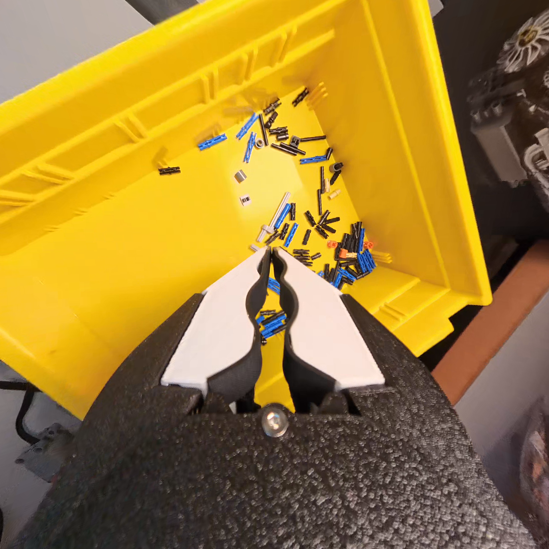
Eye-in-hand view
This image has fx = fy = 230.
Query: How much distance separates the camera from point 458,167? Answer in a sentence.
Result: The estimated depth of point 458,167 from the camera is 13.1 centimetres.
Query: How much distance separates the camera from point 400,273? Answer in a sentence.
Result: The estimated depth of point 400,273 from the camera is 22.4 centimetres.
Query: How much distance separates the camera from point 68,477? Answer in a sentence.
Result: The estimated depth of point 68,477 from the camera is 4.7 centimetres.
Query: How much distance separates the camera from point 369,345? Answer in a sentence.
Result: The estimated depth of point 369,345 from the camera is 7.5 centimetres.
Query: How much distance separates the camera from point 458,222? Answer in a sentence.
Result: The estimated depth of point 458,222 from the camera is 14.6 centimetres.
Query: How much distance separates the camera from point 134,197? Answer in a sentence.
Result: The estimated depth of point 134,197 from the camera is 18.0 centimetres.
